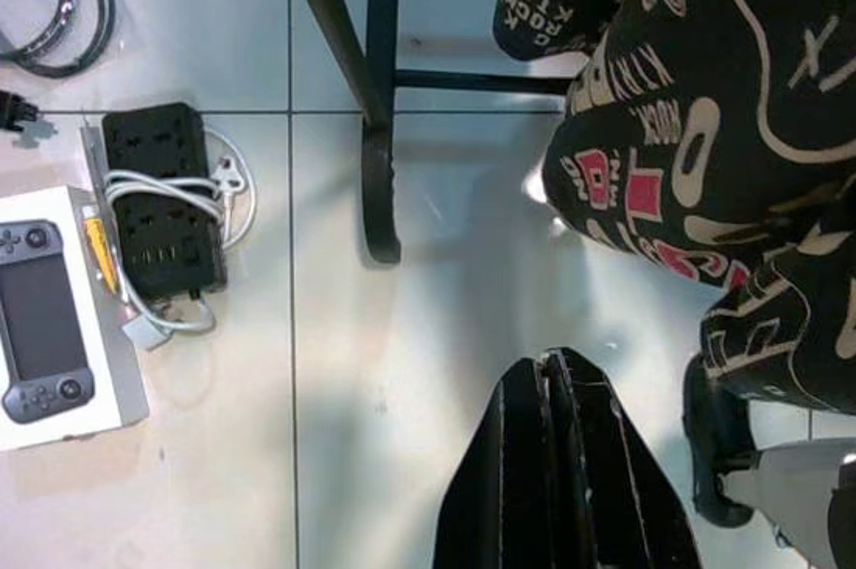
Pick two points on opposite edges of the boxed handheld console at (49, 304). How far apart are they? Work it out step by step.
True size: about 24.2 cm
Endpoints: (27, 192), (75, 435)
Size in the image = sqrt((75 - 27)^2 + (435 - 192)^2) = 248 px
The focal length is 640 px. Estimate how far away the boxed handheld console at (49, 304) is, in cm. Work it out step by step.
Depth = focal length * true size / size in the image = 640 * 24.2 / 248 = 62.5 cm
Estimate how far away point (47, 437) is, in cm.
62.3
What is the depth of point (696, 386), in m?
0.699
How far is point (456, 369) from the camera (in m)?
0.698
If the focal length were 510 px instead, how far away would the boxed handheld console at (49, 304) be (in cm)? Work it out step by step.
Depth = focal length * true size / size in the image = 510 * 24.2 / 248 = 49.8 cm
